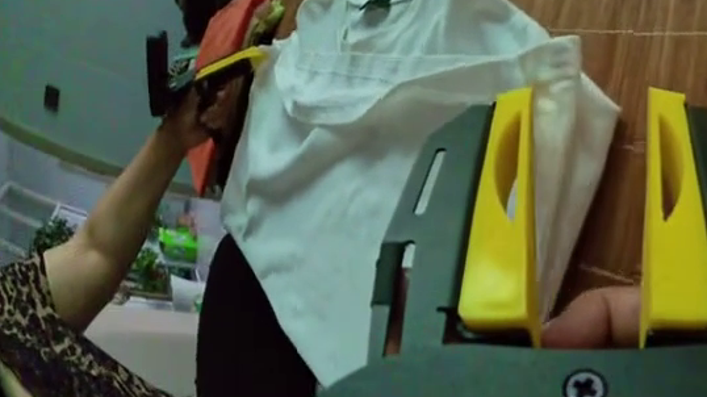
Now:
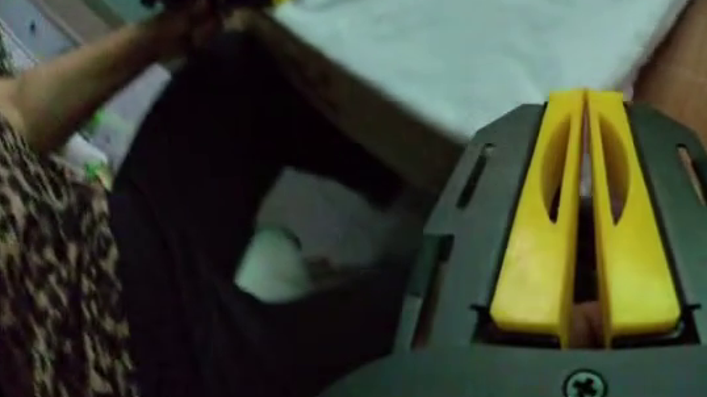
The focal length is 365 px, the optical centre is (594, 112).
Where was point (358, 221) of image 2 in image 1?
hidden
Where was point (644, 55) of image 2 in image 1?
hidden
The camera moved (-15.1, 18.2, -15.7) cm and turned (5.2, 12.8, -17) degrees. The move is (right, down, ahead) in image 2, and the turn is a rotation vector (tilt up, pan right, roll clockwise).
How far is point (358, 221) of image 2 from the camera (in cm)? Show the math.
In image 1: hidden, so can't triangulate
Depth ≈ 76.7 cm
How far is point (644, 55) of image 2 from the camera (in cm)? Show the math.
In image 1: hidden, so can't triangulate
Depth ≈ 29.7 cm
